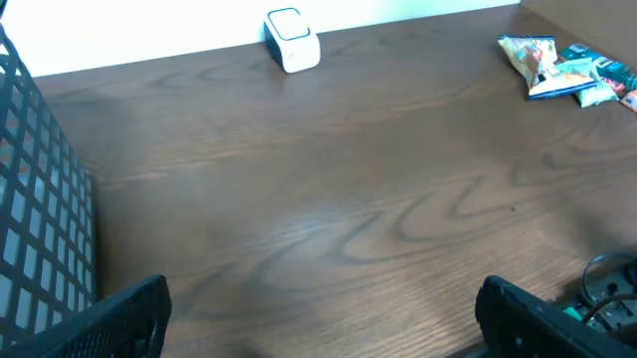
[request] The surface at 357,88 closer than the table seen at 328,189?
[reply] No.
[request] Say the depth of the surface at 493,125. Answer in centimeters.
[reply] 62.0
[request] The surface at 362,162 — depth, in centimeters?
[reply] 53.9
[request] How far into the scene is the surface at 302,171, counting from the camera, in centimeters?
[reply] 51.8
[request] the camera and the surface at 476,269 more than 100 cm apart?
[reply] No.
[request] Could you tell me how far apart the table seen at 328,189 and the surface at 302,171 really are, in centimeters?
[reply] 5.4
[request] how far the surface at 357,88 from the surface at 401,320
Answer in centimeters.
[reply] 45.7
